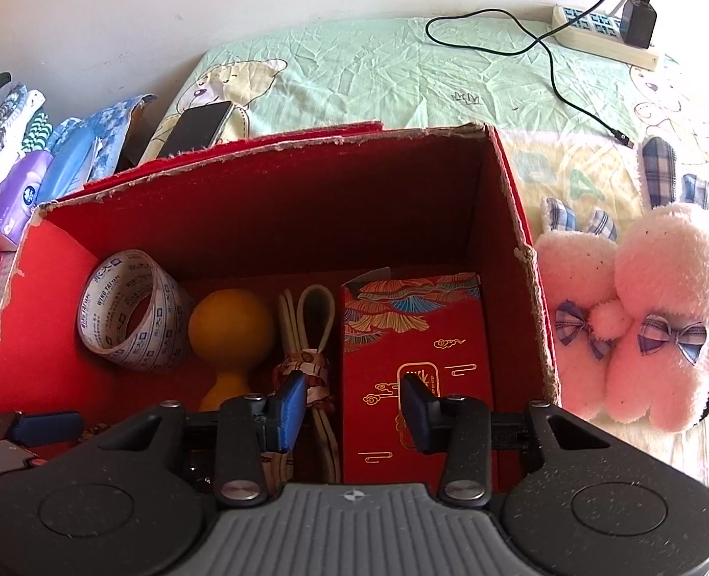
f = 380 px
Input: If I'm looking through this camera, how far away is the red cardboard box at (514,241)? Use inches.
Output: I'd estimate 5.3in.
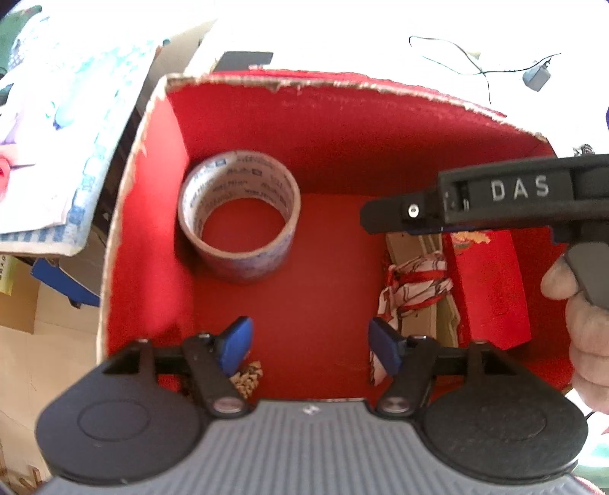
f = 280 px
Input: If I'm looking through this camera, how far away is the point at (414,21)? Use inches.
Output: I'd estimate 15.6in.
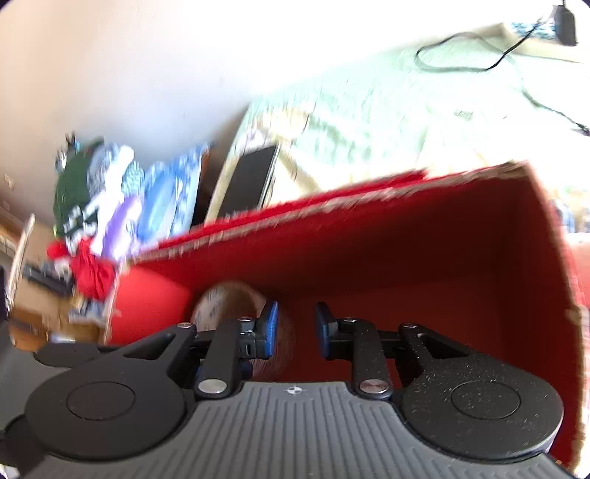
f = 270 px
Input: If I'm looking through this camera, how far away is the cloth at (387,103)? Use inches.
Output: I'd estimate 13.0in.
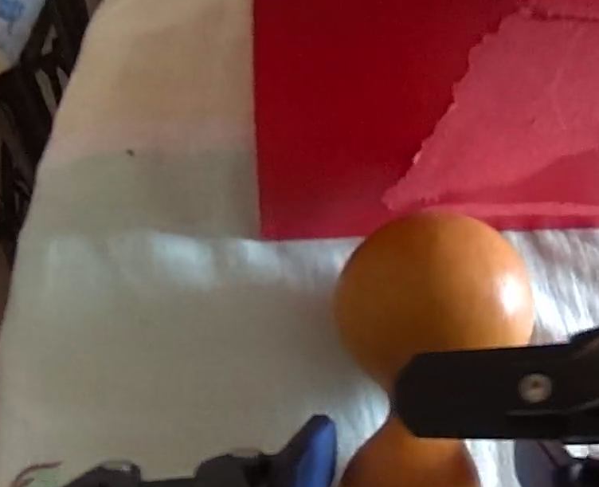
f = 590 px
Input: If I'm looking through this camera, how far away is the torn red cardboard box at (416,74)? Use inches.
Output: I'd estimate 5.6in.
